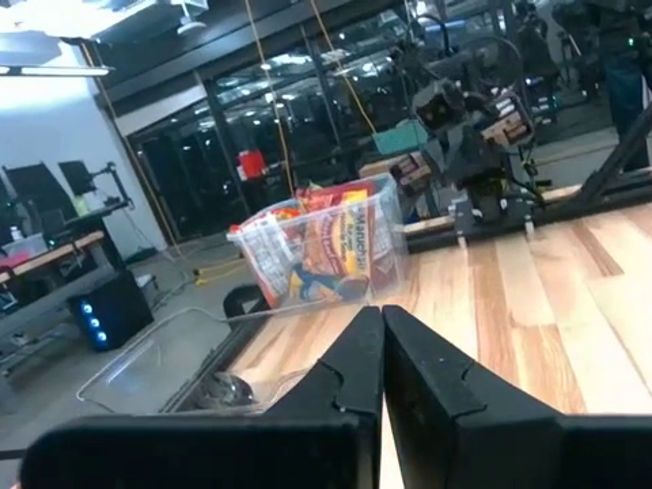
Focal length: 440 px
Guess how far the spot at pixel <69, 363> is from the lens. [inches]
133.4 in.

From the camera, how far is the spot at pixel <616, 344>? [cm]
37.3 cm.

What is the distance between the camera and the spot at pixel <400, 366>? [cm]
8.3 cm.

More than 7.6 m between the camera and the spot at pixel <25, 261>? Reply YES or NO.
NO.

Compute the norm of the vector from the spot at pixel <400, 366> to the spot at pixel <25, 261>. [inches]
145.0 in.

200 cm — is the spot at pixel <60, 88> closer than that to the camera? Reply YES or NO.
NO.

